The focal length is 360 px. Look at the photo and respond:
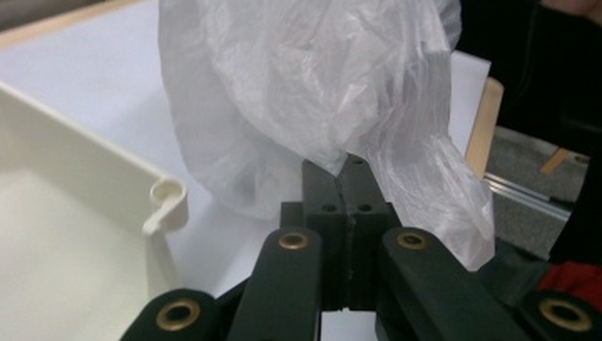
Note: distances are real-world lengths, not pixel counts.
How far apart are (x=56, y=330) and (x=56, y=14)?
2092 millimetres

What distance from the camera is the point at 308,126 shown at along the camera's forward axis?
0.390 feet

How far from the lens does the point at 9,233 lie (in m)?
0.25

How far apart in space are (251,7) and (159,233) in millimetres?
117

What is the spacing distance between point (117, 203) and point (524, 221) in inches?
55.14

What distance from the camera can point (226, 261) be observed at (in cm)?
26.1

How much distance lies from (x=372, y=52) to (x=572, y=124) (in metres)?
0.41

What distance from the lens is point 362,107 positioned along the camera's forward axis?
0.11 metres

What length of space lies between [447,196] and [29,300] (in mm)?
248

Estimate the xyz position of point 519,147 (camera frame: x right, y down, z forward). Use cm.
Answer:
(94.5, -9.8, 156.9)

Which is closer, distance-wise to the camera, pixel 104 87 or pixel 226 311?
pixel 226 311

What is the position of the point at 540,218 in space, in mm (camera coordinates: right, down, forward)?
(867, 172, 1316)

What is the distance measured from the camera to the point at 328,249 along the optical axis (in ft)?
0.27

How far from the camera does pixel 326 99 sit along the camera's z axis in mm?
117

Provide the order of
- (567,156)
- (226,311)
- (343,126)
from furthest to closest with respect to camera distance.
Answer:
(567,156)
(343,126)
(226,311)

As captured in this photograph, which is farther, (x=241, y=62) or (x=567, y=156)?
(x=567, y=156)

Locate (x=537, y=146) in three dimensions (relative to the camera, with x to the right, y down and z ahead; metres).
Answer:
(1.043, -0.107, 1.597)

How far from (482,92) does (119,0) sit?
0.56 metres

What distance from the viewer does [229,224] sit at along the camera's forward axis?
28.3 cm

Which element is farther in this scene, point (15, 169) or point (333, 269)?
point (15, 169)

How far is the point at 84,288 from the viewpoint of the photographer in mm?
232

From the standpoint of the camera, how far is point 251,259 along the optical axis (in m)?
0.27

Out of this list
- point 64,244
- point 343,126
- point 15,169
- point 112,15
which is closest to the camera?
point 343,126
